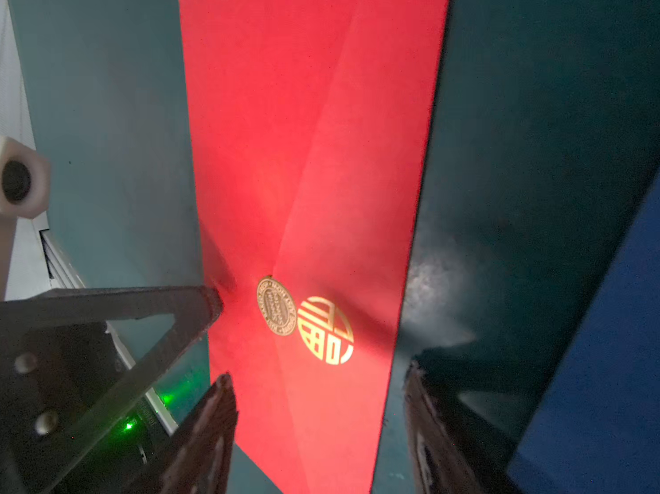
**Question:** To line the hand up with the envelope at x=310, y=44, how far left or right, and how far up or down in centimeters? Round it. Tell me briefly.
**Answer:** 0 cm to the left and 9 cm up to line up with the envelope at x=310, y=44.

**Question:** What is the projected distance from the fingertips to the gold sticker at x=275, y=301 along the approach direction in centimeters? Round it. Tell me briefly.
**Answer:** About 4 cm, forward only.

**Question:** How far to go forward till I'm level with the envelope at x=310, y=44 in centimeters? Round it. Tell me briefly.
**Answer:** Still 4 cm.

